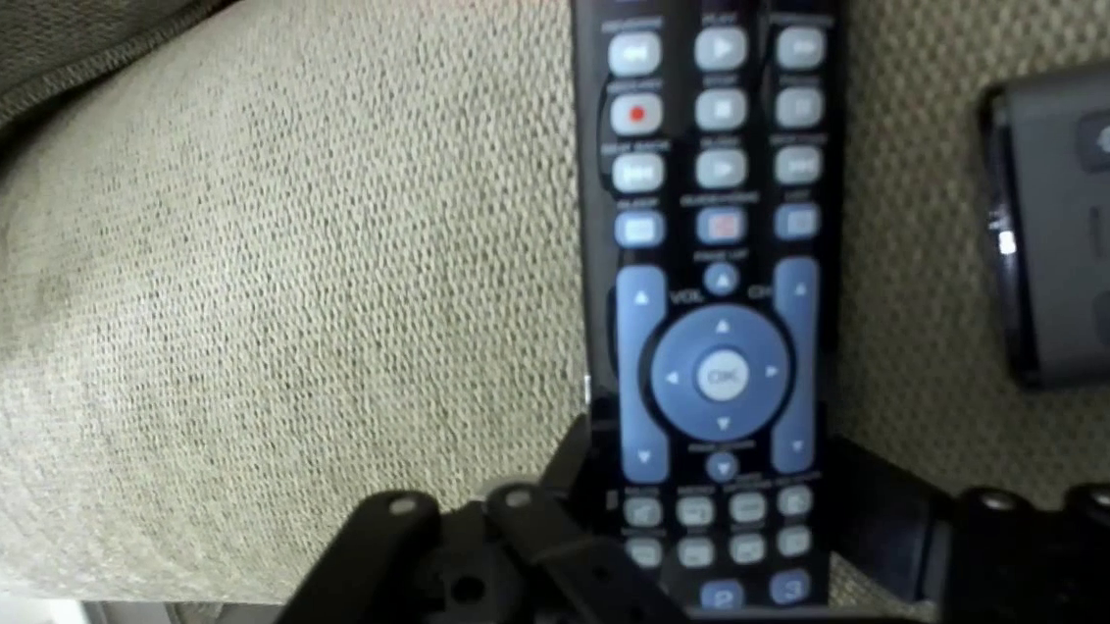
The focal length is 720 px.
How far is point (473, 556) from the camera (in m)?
0.12
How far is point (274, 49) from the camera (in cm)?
22.5
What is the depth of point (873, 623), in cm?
9.5
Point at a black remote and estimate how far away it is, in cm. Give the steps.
Position in the image: (706, 75)
Opposite edges: (585, 305), (833, 302)
Span in pixels = √((833 - 585)² + (305 - 302)²) = 248 px
Real span ≈ 4.7 cm
Distance = focal length · real span / span in pixels = 720 · 4.7 / 248 = 13.6 cm
